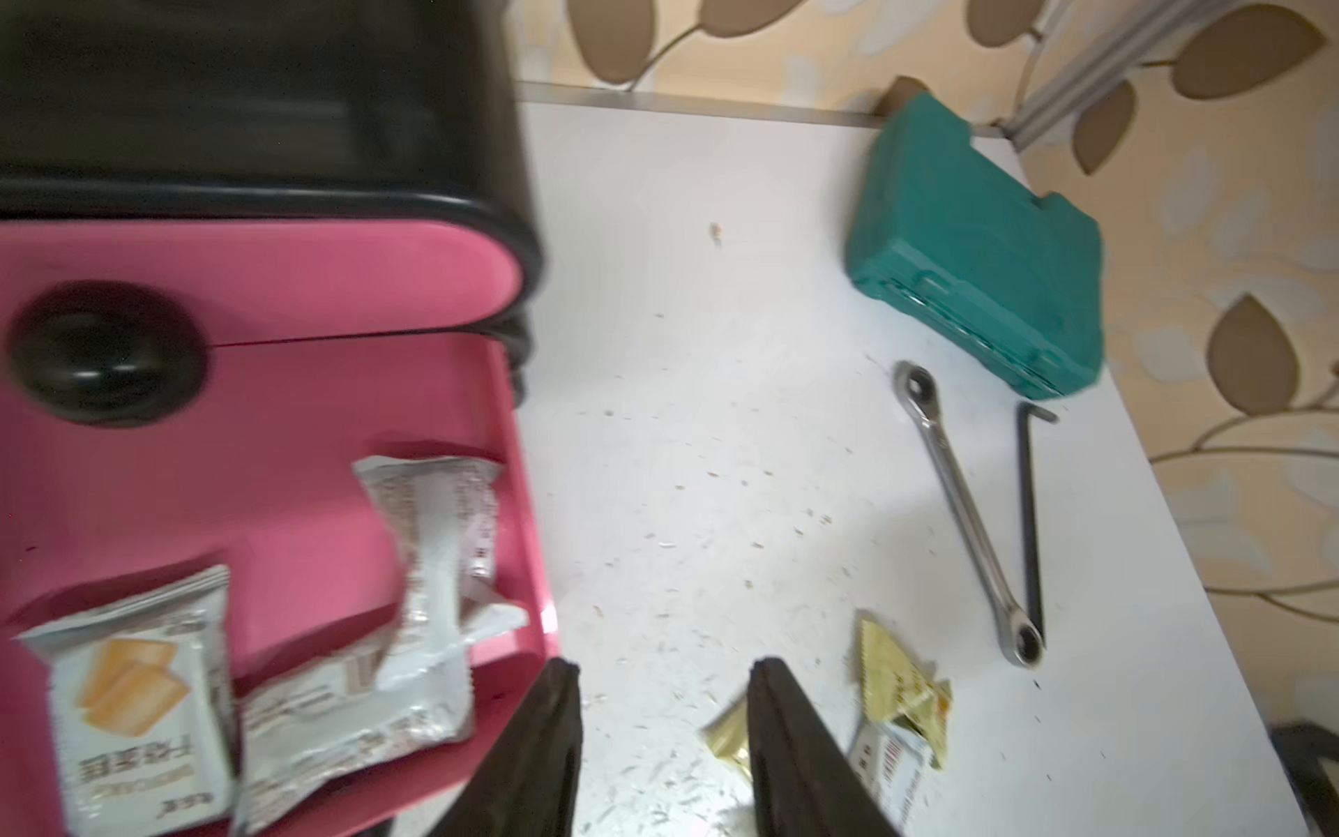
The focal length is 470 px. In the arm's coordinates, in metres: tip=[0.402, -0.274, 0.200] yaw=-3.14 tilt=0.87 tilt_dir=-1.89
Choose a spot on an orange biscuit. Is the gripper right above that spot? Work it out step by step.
Orange biscuit: at (146, 690)
Where the gripper would land: (550, 626)
Offset right in the image ≈ -0.139 m
Offset up in the image ≈ -0.012 m
Image right, in the arm's axes = (cos(yaw), sin(yaw)) = (cos(-3.14), sin(-3.14)) = (-1.000, -0.002)
Image up, in the arm's axes = (-sin(yaw), cos(yaw)) = (0.002, -1.000)
Move = offset right × image right + offset up × image up = -0.139 × (-1.000, -0.002) + (-0.012) × (0.002, -1.000) = (0.139, 0.012) m
Goal = tip + move = (0.402, -0.274) + (0.139, 0.012) = (0.541, -0.262) m
Length of the move = √(0.139² + 0.012²) = 0.140 m
Lined up (within 0.02 m)? 0.140 ≥ 0.02, so no
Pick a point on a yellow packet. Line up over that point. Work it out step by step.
Yellow packet: at (913, 702)
Where the gripper would land: (550, 626)
Offset right in the image ≈ 0.216 m
Offset up in the image ≈ -0.042 m
Image right, in the arm's axes = (cos(yaw), sin(yaw)) = (cos(-3.14), sin(-3.14)) = (-1.000, -0.002)
Image up, in the arm's axes = (-sin(yaw), cos(yaw)) = (0.002, -1.000)
Move = offset right × image right + offset up × image up = 0.216 × (-1.000, -0.002) + (-0.042) × (0.002, -1.000) = (-0.216, 0.042) m
Goal = tip + move = (0.402, -0.274) + (-0.216, 0.042) = (0.186, -0.232) m
Length of the move = √((-0.216)² + 0.042²) = 0.220 m
Lined up to begin with (within 0.02 m)? 0.220 ≥ 0.02, so no
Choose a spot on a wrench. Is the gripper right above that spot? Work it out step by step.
Wrench: at (913, 385)
Where the gripper would land: (550, 626)
Offset right in the image ≈ 0.285 m
Offset up in the image ≈ 0.171 m
Image right, in the arm's axes = (cos(yaw), sin(yaw)) = (cos(-3.14), sin(-3.14)) = (-1.000, -0.002)
Image up, in the arm's axes = (-sin(yaw), cos(yaw)) = (0.002, -1.000)
Move = offset right × image right + offset up × image up = 0.285 × (-1.000, -0.002) + 0.171 × (0.002, -1.000) = (-0.285, -0.172) m
Goal = tip + move = (0.402, -0.274) + (-0.285, -0.172) = (0.117, -0.446) m
Length of the move = √((-0.285)² + (-0.172)²) = 0.333 m
Lined up (within 0.02 m)? 0.333 ≥ 0.02, so no
